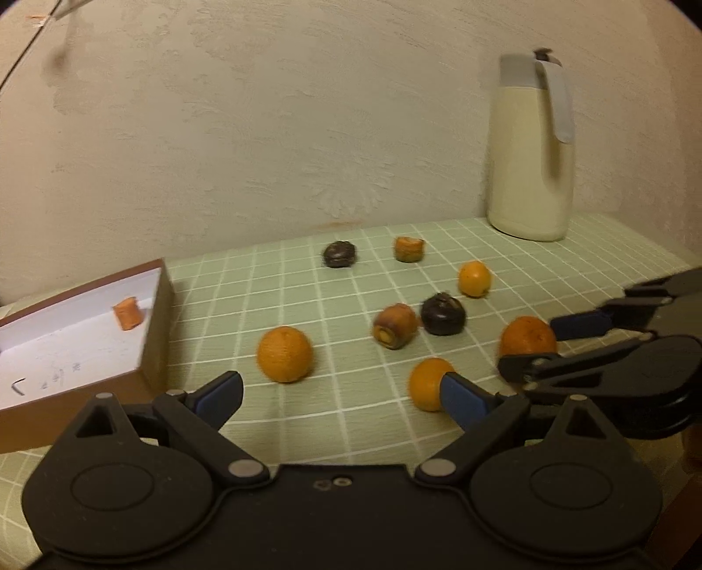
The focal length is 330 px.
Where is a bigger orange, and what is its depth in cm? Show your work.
Location: (284, 355)
Edge pixels: (256, 354), (313, 354)
Apparent size = 313 - 256 = 57 px
Real size ≈ 3.8 cm
Depth = focal length · real size / apparent size = 330 · 3.8 / 57 = 22.0 cm
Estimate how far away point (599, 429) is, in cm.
6.4
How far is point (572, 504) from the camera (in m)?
0.040
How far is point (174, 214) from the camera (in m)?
0.439
